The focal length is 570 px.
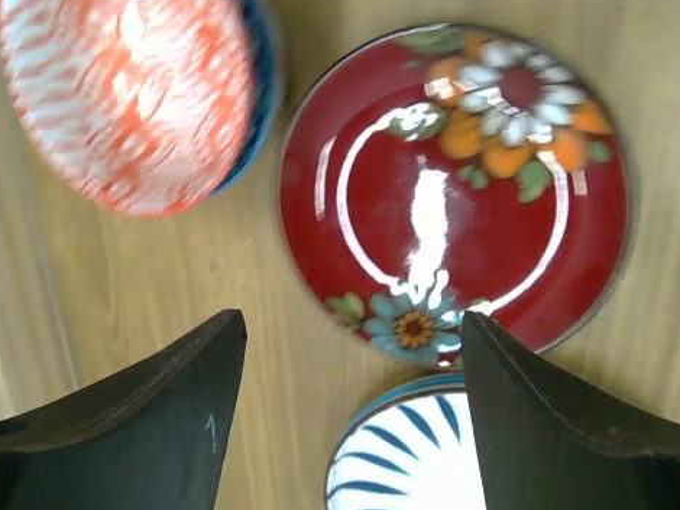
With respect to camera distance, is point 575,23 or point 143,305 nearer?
point 575,23

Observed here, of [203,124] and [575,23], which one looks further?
[203,124]

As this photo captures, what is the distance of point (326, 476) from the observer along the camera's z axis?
34.4 centimetres

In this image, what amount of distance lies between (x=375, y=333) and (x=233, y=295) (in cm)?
10.1

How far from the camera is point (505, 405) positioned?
9.8cm

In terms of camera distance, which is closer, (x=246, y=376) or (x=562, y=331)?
(x=562, y=331)

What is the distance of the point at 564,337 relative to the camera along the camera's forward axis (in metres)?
0.25

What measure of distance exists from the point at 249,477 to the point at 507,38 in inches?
13.18

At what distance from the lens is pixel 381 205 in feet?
0.88

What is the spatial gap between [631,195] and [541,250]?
4.5 cm

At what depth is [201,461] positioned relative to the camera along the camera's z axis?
116mm

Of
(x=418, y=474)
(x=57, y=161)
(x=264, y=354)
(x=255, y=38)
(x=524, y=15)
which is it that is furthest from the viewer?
(x=264, y=354)

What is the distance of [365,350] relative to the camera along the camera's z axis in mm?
326

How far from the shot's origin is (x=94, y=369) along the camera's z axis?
0.41 meters

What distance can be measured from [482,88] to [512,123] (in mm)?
19

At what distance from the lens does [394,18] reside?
0.25m

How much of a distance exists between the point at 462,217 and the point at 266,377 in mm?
173

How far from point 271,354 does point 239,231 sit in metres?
0.08

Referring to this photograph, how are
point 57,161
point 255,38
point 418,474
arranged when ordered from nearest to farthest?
point 255,38 < point 57,161 < point 418,474

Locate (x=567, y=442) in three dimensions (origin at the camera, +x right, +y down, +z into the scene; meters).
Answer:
(0.027, 0.023, 0.066)

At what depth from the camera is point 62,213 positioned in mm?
363

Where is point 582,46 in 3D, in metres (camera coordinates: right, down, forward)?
(0.100, -0.086, 0.226)

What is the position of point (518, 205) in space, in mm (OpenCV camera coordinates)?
(79, -22, 247)
